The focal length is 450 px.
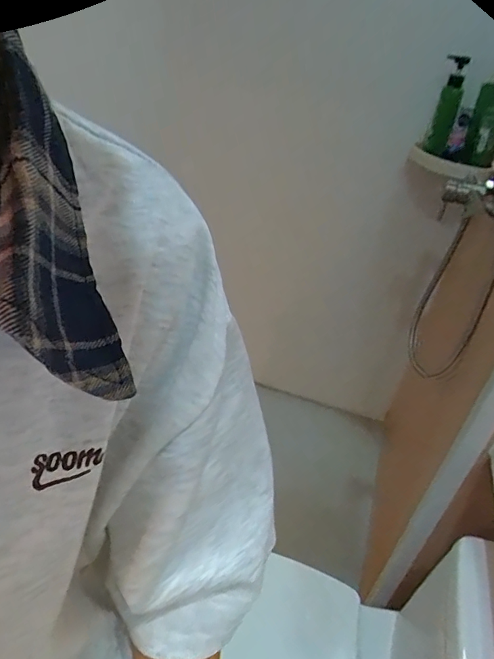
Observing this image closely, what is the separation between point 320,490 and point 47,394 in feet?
4.96

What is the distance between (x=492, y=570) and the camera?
2.086 feet

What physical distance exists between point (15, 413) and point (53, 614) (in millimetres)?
116

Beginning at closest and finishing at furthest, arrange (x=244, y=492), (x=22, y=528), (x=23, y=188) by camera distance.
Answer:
(x=23, y=188)
(x=22, y=528)
(x=244, y=492)

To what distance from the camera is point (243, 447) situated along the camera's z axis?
312 mm

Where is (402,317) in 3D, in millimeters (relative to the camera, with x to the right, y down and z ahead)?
(446, -34, 1275)

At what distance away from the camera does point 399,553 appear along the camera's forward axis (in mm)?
1223

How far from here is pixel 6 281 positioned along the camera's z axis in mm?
108

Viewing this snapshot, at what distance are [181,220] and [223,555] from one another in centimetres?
22.4

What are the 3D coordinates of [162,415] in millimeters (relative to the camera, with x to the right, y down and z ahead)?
(-47, 48, 247)

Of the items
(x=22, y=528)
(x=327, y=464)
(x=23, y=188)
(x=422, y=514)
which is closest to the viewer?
(x=23, y=188)

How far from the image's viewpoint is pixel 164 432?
0.25 m

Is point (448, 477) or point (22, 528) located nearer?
point (22, 528)

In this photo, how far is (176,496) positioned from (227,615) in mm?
122

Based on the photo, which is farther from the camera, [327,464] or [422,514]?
[327,464]

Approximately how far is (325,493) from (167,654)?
1.33m

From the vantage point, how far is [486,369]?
1196 mm

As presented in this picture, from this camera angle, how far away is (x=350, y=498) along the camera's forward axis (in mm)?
1507

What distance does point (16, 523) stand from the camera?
191 millimetres

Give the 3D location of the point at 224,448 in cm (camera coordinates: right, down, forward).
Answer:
(-1.5, 8.0, 30.0)

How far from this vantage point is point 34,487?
0.19m

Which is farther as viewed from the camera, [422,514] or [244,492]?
[422,514]

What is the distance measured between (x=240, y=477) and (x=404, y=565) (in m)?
1.10
